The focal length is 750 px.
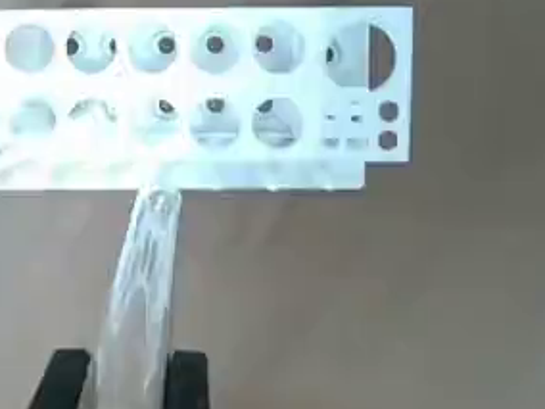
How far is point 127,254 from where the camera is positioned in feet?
0.997

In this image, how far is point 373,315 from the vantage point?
465mm

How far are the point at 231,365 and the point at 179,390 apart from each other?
31.6 cm

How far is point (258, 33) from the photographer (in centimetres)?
33.9

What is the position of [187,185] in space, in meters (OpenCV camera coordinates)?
(-0.051, -0.012, 0.437)

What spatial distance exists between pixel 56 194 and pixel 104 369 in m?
0.263

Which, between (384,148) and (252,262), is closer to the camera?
(384,148)

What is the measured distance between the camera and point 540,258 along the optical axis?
0.464 m

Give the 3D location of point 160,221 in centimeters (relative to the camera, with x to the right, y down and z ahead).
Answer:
(-5.5, 0.8, 36.0)

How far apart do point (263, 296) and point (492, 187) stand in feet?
0.484

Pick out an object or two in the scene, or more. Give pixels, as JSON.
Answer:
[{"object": "clear test tube", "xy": [137, 273]}]

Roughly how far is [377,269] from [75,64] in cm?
22.4

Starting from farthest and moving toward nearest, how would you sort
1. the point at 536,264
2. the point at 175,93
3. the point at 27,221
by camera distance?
the point at 536,264 → the point at 27,221 → the point at 175,93

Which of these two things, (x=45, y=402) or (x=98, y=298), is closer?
(x=45, y=402)

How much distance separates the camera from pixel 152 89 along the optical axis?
0.330 metres

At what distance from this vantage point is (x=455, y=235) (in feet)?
1.501

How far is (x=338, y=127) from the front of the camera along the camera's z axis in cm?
34.3

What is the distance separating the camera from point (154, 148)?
33.8cm
